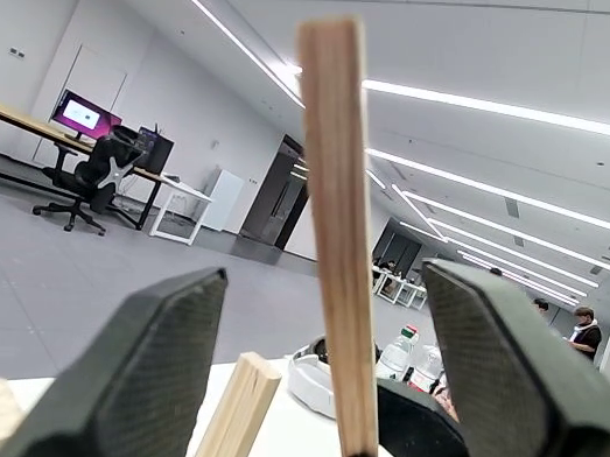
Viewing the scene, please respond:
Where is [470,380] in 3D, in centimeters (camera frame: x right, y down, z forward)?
(3.6, 3.3, 7.5)

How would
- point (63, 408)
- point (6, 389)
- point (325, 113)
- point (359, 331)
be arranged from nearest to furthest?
point (63, 408), point (325, 113), point (359, 331), point (6, 389)

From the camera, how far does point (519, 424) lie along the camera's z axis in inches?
2.39

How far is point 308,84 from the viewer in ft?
0.248

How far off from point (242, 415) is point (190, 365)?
0.657ft

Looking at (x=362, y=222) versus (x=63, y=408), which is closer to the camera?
(x=63, y=408)

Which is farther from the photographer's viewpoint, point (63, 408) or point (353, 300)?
point (353, 300)

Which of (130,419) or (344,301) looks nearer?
(130,419)

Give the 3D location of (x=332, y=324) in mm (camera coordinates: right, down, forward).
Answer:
(8, 28, 101)

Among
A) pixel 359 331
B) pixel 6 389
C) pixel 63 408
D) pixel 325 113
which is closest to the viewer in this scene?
pixel 63 408

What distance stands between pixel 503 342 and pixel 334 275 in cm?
4.2

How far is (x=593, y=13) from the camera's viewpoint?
1886 mm

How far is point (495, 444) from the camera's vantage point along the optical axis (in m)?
0.067

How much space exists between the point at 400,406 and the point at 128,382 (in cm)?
17.1

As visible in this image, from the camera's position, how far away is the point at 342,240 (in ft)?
0.284

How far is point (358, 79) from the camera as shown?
0.075 metres

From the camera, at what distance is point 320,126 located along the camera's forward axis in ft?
0.255

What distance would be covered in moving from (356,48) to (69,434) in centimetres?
8.4

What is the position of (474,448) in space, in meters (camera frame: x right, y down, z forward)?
(0.038, 0.049, 0.074)

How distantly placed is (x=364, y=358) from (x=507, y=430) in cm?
4.7

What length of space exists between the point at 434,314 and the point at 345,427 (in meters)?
0.064

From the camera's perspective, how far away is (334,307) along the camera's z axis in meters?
0.098

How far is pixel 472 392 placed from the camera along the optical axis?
2.89 inches
